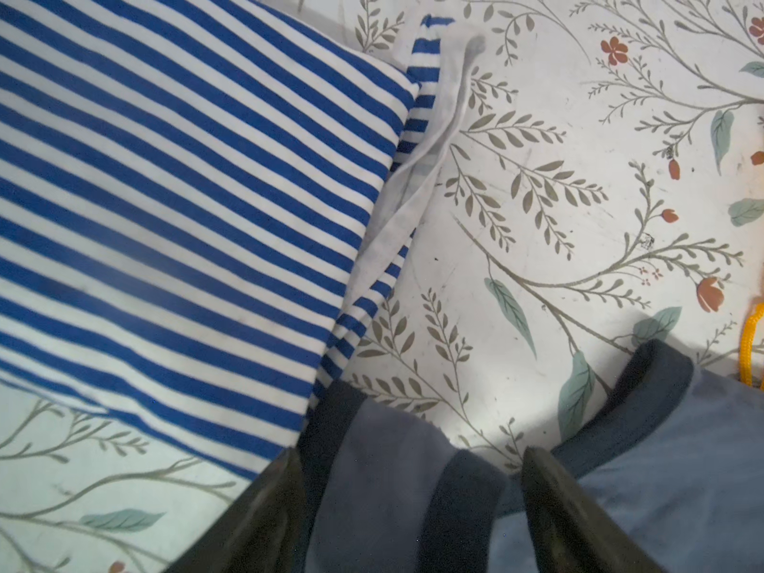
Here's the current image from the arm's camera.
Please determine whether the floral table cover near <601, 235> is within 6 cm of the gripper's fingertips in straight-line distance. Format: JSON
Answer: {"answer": false}
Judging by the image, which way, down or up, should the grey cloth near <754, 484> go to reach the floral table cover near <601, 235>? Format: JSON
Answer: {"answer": "up"}
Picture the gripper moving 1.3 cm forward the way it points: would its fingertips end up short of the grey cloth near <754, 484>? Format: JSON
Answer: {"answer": true}
